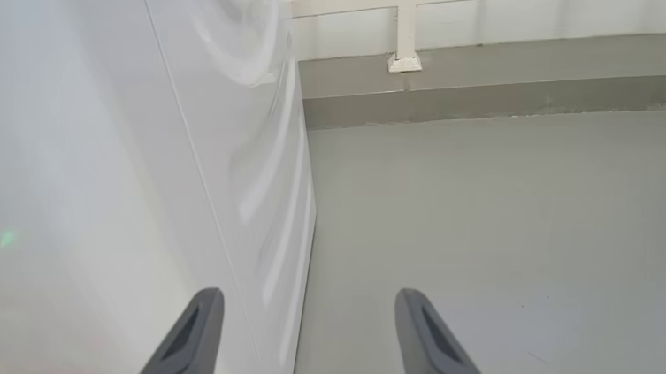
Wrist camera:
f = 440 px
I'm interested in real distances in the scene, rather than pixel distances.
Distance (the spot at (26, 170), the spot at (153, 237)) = 6.0 cm
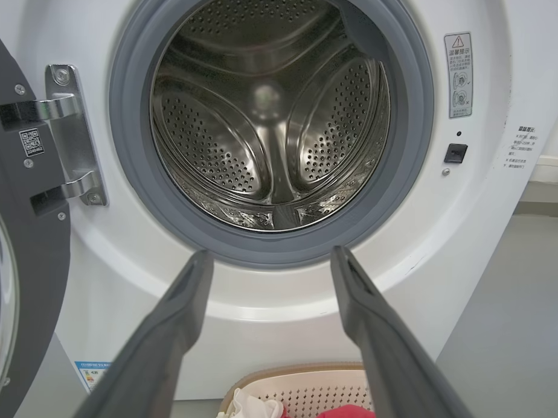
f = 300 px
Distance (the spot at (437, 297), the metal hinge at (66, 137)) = 47.2 cm
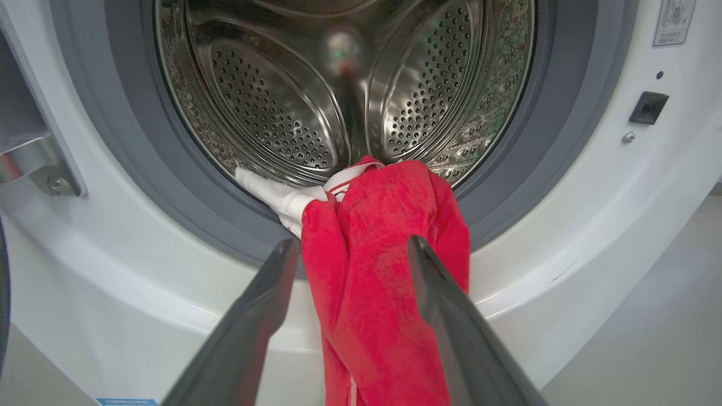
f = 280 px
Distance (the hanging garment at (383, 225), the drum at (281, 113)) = 31.5 cm
